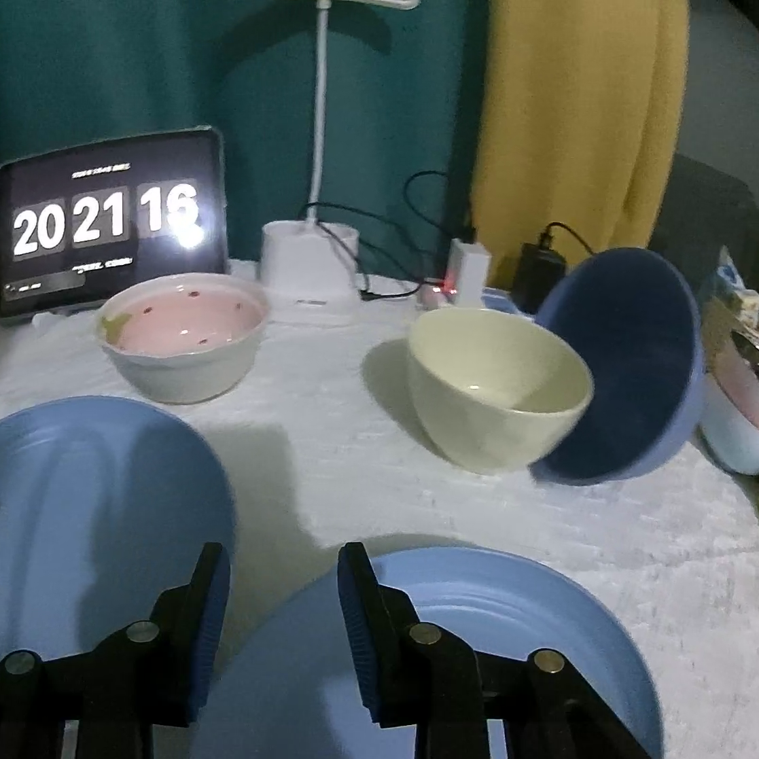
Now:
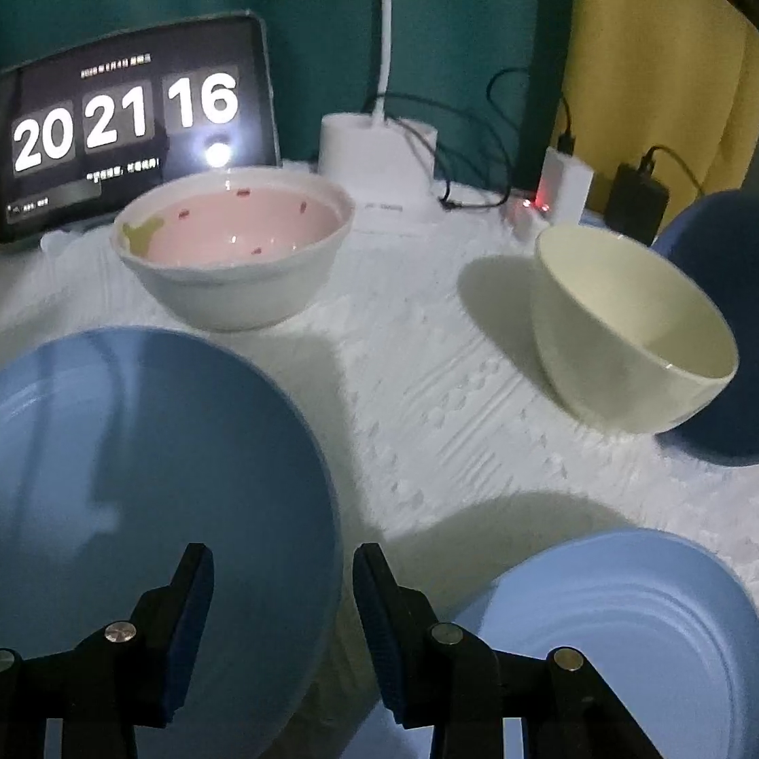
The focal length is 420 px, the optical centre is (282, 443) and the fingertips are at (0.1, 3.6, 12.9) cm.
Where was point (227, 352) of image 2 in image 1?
[172, 417]
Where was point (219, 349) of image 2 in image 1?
[167, 414]
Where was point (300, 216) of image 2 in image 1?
[235, 313]
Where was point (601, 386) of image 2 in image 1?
[458, 432]
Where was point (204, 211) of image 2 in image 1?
[163, 308]
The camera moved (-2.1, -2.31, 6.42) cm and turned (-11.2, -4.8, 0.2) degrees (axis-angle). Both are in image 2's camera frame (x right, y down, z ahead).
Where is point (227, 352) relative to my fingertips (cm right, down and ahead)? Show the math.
Match in image 1: (172, 417)
Lens distortion: too large to triangulate
Depth ≈ 15.8 cm
Right of the camera = (x - centre x) × depth / focal length = (227 - 282) × 15.8 / 420 = -2.1 cm
Down from the camera = (y - centre y) × depth / focal length = (352 - 443) × 15.8 / 420 = -3.4 cm
Offset = (right, down, depth) - fingertips = (-2.1, -3.4, 15.8) - (0.1, 3.6, 12.9) = (-2.2, -7.0, 2.9) cm
Between the fingers? no
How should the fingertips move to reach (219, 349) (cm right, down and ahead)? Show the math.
Match in image 1: (167, 414)
Lens distortion: too large to triangulate
Depth ≈ 16.0 cm
Right of the camera ≈ -2.5 cm
Down from the camera ≈ -3.7 cm
Offset = (right, down, depth) - fingertips = (-2.5, -3.7, 16.0) - (0.1, 3.6, 12.9) = (-2.6, -7.3, 3.1) cm
Between the fingers? no
